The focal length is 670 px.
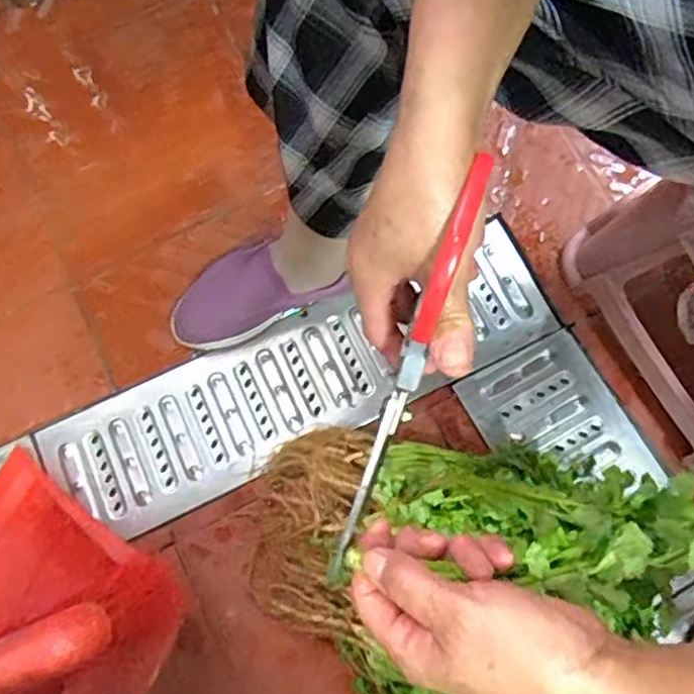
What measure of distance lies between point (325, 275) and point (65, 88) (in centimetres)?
41.4

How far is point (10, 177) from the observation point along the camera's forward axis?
2.531 feet

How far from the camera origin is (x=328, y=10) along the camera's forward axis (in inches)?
16.21

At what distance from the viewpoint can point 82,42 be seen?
0.805 m

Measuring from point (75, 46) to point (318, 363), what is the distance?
50.3cm

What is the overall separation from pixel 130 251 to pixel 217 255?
0.100 metres

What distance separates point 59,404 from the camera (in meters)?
0.738

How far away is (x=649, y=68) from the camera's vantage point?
1.212 ft

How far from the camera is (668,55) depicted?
14.38 inches

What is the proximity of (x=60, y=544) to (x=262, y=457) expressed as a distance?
0.711 ft

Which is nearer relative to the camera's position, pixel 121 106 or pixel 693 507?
pixel 693 507

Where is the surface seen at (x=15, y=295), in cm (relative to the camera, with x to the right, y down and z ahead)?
(-38.3, -6.3, 76.3)

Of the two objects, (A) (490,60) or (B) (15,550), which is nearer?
(A) (490,60)

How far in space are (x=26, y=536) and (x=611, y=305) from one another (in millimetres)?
654

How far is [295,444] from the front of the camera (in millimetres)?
714

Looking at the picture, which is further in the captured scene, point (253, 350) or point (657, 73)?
point (253, 350)

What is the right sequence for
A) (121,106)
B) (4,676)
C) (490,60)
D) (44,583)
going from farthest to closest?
(121,106), (44,583), (4,676), (490,60)

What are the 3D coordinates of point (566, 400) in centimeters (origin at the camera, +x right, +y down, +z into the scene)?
(24.2, 5.5, 75.6)

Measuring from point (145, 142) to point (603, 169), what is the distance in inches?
21.90

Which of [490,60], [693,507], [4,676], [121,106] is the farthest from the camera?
[121,106]

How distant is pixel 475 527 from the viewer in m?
0.624

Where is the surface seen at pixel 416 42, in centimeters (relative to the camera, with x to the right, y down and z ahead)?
(3.2, -14.3, 30.1)

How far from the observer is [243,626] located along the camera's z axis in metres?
0.703
